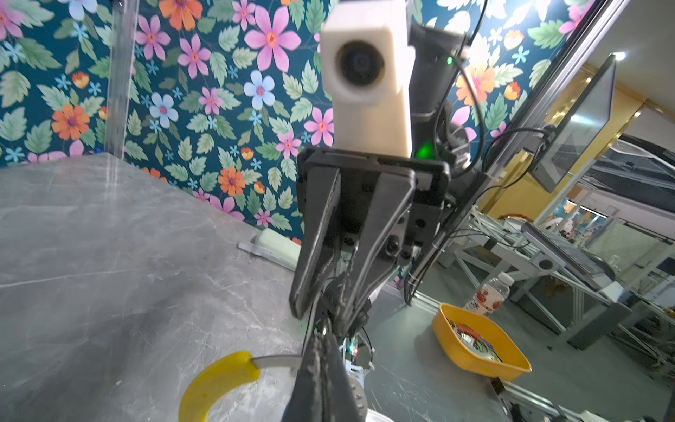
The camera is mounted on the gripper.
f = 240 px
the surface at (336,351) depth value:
8.1 centimeters
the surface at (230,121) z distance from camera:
68.2 centimeters
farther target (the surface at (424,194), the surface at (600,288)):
the surface at (600,288)
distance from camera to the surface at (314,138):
66.9 centimeters
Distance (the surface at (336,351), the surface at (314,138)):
63.8 centimeters
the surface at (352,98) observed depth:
11.2 centimeters
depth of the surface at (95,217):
49.0 centimeters
